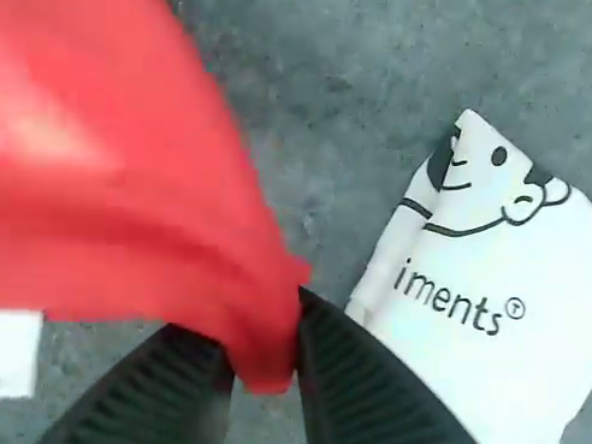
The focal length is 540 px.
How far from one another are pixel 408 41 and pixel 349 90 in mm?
42

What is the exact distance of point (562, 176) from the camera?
311mm

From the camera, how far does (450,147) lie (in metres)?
0.291

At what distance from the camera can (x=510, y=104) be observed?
29.9cm

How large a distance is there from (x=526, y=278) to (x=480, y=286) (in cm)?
2.7

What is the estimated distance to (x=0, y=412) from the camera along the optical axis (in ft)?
0.869

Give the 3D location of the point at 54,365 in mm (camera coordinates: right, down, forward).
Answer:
(-116, 69, 267)

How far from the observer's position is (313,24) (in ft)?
0.891

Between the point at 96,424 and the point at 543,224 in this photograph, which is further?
the point at 543,224

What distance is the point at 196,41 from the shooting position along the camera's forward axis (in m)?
0.262

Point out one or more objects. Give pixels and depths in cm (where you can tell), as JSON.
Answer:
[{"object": "red shirt", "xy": [59, 159]}, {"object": "folded white shirt", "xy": [515, 329], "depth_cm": 29.2}]

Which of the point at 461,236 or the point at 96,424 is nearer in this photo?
the point at 96,424

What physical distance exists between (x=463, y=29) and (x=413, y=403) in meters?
0.247

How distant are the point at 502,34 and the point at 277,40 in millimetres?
125

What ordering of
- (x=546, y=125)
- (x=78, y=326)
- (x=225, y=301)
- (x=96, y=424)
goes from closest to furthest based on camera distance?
(x=96, y=424), (x=225, y=301), (x=78, y=326), (x=546, y=125)

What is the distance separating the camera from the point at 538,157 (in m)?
0.307

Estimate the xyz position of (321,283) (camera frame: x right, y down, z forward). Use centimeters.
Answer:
(1.4, 3.3, 29.0)

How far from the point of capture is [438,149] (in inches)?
11.50
